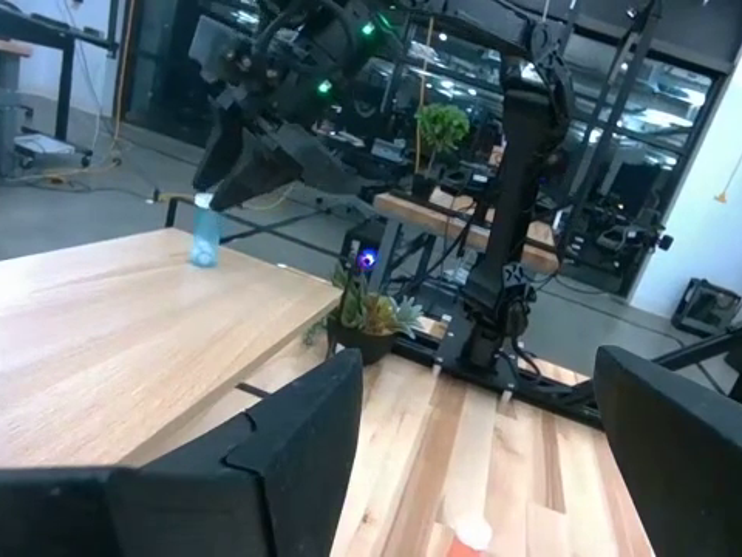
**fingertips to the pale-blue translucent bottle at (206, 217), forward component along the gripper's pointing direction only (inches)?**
Close to 13.5in.

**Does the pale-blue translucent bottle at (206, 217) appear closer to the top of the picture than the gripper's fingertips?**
Yes.

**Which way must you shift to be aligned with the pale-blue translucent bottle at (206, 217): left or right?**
It's left for the pale-blue translucent bottle at (206, 217).

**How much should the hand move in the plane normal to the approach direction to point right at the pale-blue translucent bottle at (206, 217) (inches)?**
Move the gripper 8.4in to the left and 1.6in down.

